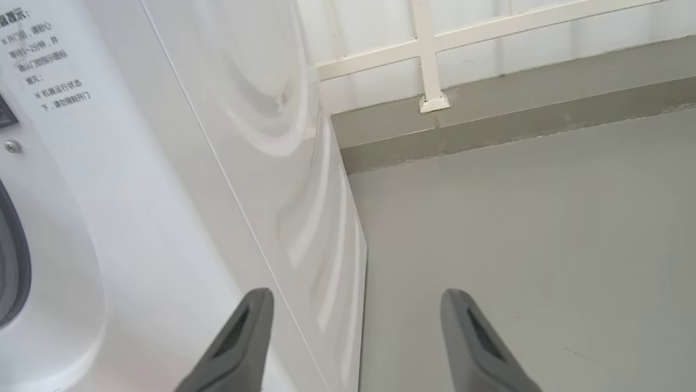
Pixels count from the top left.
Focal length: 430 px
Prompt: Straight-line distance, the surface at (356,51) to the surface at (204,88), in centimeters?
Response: The distance is about 96.2 cm.

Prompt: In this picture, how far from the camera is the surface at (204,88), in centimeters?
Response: The surface at (204,88) sits about 29.2 cm away.

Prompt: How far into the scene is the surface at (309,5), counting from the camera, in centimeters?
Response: Depth: 114.2 cm.

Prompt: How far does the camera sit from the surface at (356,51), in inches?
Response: Approximately 47.1 in.

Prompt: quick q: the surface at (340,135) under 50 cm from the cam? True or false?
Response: False.

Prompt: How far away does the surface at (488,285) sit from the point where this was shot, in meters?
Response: Depth: 0.669 m.

